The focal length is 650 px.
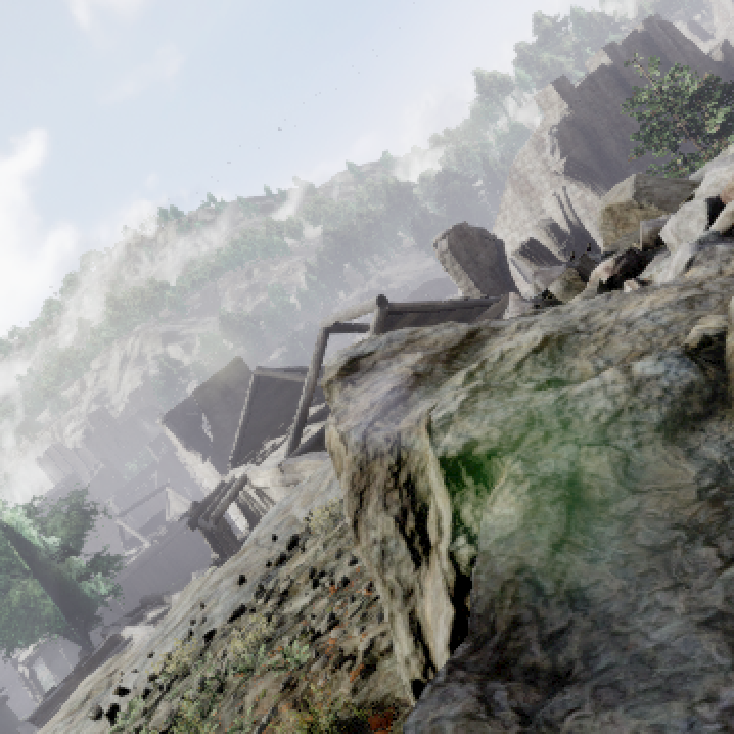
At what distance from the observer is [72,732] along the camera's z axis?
6267mm

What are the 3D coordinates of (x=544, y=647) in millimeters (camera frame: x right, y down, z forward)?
(354, 576, 1381)

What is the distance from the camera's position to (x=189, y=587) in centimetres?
809

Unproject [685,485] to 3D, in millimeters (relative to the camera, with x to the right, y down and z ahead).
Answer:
(815, 313, 1813)

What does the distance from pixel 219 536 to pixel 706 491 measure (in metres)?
28.9

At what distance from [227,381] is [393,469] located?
40.3 m

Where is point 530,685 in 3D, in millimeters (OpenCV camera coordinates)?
(307, 618, 1299)

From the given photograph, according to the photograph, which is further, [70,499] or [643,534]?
[70,499]

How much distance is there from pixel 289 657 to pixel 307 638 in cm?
20

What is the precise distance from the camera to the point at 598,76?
3776 centimetres

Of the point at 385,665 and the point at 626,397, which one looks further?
the point at 385,665

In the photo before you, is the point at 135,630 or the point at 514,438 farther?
the point at 135,630

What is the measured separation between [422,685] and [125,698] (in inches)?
197

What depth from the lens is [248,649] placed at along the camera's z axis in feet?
15.2

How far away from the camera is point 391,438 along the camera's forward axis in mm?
2722

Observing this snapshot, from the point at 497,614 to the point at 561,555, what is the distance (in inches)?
9.2

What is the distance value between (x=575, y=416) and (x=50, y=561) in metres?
31.0

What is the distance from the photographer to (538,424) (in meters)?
2.14

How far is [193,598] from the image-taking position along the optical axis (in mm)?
7535

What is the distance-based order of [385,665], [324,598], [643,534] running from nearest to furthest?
[643,534] → [385,665] → [324,598]

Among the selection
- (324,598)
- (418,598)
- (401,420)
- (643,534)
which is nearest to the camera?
(643,534)

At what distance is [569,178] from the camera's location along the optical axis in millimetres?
35061

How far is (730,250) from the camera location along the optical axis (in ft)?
15.3
